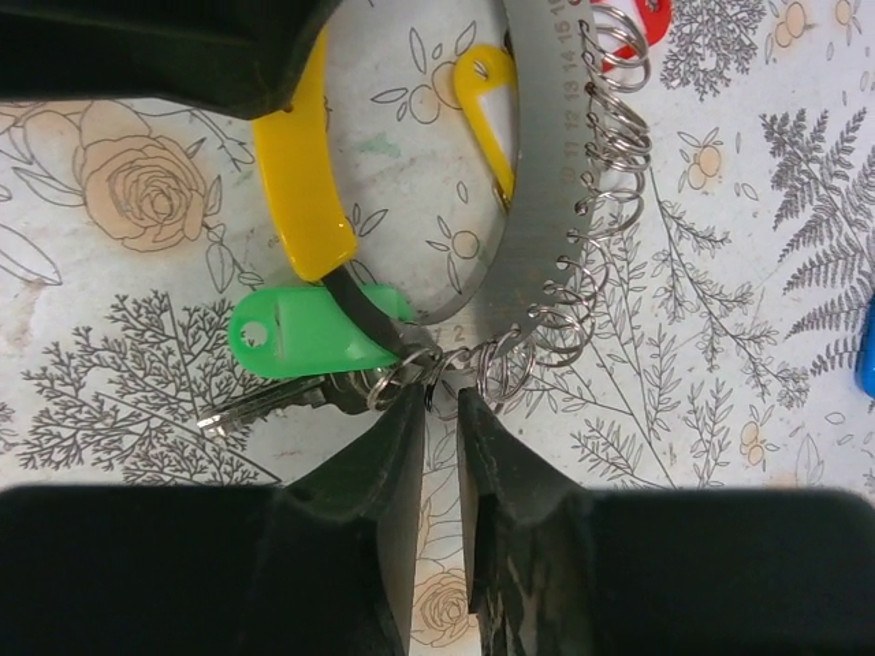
Query: To tow the green key at 287,331 further from the centre of the photo, which side of it should the rope be tied to, right or left?
A) left
B) right
Result: A
Query: Would a gripper starting at the right edge of the image have less or more risk of hitting the green key at 287,331 than one at the left edge?
A) less
B) more
Result: A
